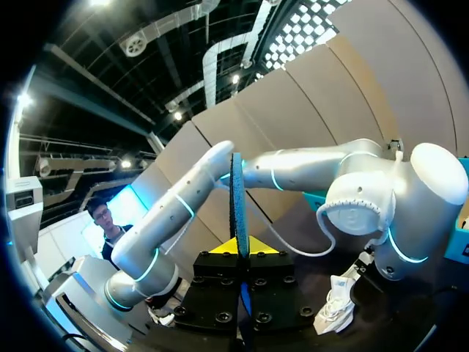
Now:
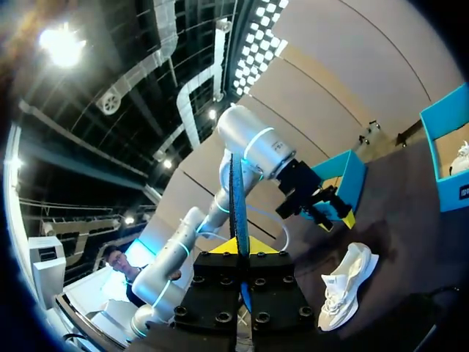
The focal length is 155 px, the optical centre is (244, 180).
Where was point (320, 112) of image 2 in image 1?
[349, 110]
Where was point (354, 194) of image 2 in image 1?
hidden
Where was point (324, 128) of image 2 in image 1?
[347, 127]
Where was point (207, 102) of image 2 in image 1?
[233, 66]
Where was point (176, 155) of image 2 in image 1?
[189, 110]
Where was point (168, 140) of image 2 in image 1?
[184, 93]
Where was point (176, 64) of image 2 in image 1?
[213, 22]
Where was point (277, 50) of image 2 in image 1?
[319, 38]
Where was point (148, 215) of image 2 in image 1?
[146, 162]
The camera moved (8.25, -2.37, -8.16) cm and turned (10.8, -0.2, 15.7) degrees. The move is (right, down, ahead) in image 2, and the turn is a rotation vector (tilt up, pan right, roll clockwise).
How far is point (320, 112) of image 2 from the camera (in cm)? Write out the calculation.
Match in image 1: (349, 110)
Lens distortion: too large to triangulate
Estimated depth ≈ 188.8 cm
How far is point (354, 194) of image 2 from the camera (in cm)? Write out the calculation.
Match in image 1: hidden, so can't triangulate
Estimated depth ≈ 54.6 cm
